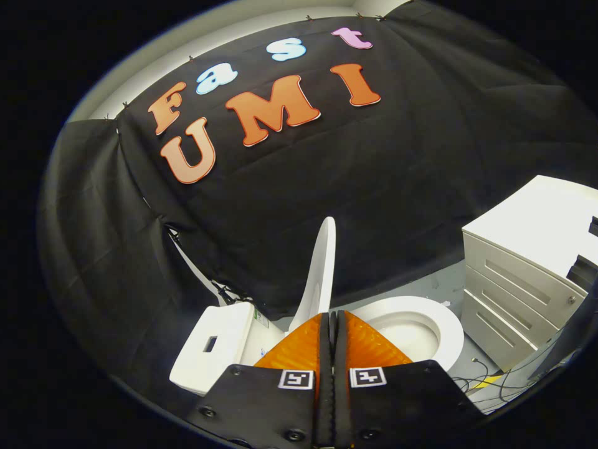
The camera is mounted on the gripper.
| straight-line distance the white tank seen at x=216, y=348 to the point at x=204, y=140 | 1061 mm |
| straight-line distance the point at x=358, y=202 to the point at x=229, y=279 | 1064 mm |
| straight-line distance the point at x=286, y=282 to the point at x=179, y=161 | 1099 mm |
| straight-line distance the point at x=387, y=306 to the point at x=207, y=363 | 551 mm |
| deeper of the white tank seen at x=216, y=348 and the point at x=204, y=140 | the point at x=204, y=140 |
